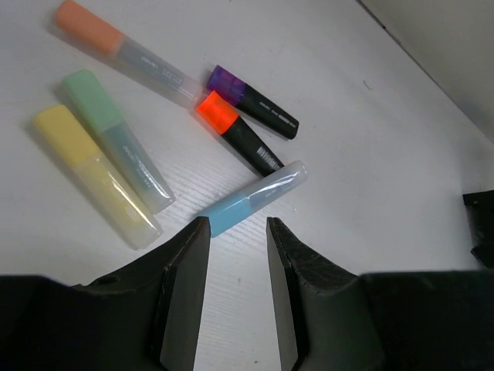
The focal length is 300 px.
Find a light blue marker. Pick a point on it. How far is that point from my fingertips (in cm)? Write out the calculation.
Where the fingertips would meet: at (237, 222), depth ≈ 14.9 cm
Light blue marker: at (255, 197), depth ≈ 26.8 cm
Ahead = object depth - fingertip depth = 26.8 - 14.9 = 11.9 cm
Right of the fingertips ≈ 1.2 cm
Down from the fingertips ≈ -1.0 cm
Distance = √(ahead² + right² + down²) = √(11.9² + 1.2² + (-1.0)²) = 12.0 cm
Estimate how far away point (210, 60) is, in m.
0.291
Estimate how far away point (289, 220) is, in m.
0.310
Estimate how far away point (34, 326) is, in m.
0.035
